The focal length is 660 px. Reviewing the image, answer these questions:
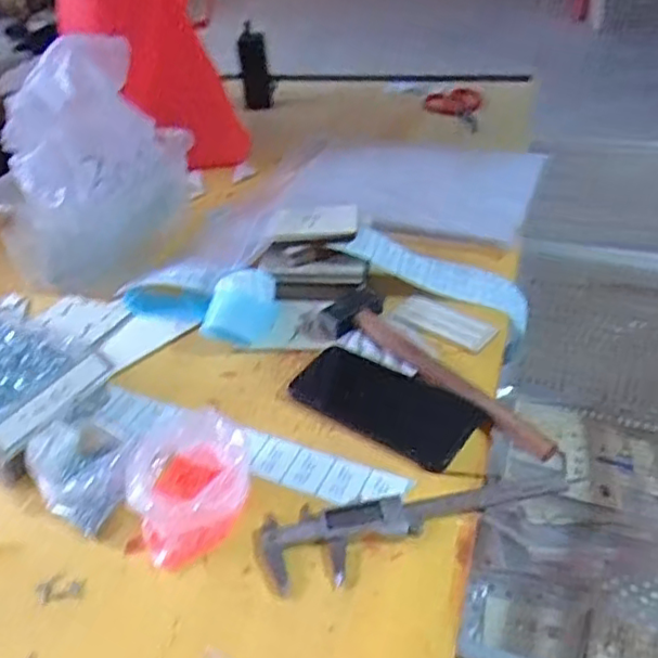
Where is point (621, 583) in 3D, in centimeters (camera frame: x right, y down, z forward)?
(38.1, 33.2, 87.7)

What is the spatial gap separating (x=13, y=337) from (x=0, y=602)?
0.872 ft

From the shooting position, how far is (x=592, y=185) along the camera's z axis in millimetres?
1345

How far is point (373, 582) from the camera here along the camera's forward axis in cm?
46.4

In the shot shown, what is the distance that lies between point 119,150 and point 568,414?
0.794 meters

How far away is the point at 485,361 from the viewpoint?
651 mm

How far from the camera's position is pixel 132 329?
0.739 m

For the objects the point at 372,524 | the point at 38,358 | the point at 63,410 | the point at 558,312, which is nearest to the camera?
the point at 372,524

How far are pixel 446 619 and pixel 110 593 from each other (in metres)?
0.233

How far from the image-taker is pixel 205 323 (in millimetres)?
662

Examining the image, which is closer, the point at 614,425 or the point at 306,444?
the point at 306,444

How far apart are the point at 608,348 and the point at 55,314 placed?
2.633ft

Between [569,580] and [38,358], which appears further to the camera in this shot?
[569,580]

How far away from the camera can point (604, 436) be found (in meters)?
1.035

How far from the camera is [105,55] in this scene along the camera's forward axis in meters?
0.734

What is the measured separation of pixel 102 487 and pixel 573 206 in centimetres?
120.0

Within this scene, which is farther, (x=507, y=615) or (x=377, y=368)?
(x=507, y=615)

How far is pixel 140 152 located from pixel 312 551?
1.696ft

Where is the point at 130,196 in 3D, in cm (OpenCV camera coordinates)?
(-23.4, -15.6, 77.8)

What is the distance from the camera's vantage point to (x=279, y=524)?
0.504m

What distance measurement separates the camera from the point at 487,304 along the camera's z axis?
709mm

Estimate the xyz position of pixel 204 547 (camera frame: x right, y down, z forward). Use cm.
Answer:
(-9.1, 15.9, 48.7)

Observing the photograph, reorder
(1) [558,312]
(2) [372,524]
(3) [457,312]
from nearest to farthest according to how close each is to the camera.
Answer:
(2) [372,524] < (3) [457,312] < (1) [558,312]
